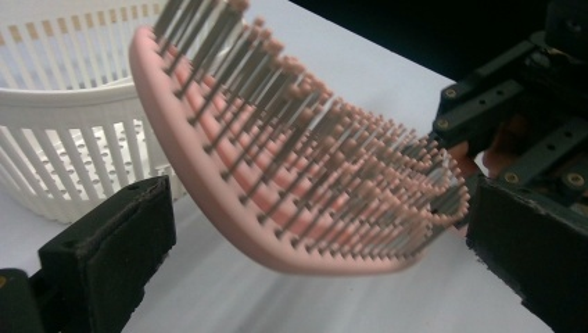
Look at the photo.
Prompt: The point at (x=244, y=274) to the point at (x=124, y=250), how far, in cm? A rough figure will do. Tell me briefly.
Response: Roughly 13 cm.

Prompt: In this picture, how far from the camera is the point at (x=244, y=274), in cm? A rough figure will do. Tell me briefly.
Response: 19 cm or so.

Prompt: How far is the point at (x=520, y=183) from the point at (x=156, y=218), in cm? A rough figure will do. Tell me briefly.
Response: About 14 cm.

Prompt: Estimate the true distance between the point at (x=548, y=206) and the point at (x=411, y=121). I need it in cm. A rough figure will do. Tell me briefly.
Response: Roughly 30 cm in a straight line.

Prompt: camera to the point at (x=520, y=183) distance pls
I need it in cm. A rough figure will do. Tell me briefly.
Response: 13 cm, roughly.

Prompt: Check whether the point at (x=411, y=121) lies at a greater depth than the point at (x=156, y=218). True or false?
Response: True

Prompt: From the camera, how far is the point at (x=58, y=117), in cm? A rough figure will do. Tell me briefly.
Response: Somewhere near 12 cm.

